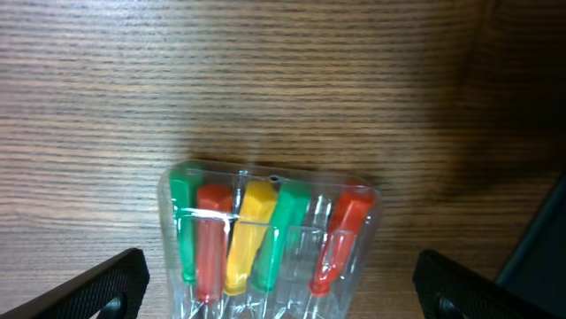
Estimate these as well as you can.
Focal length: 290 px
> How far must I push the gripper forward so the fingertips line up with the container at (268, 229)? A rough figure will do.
1 centimeter
